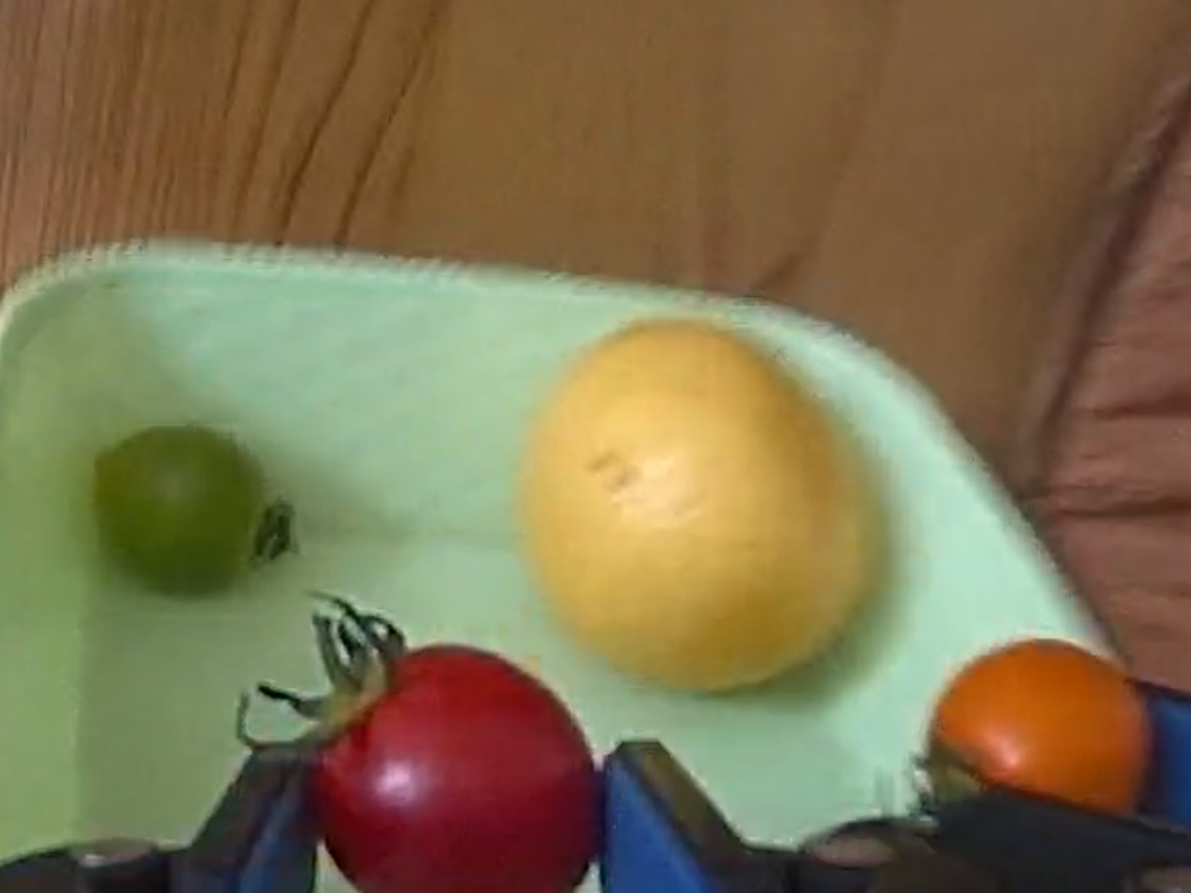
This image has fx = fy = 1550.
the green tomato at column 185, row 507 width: 3 centimetres
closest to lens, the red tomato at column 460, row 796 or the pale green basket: The red tomato
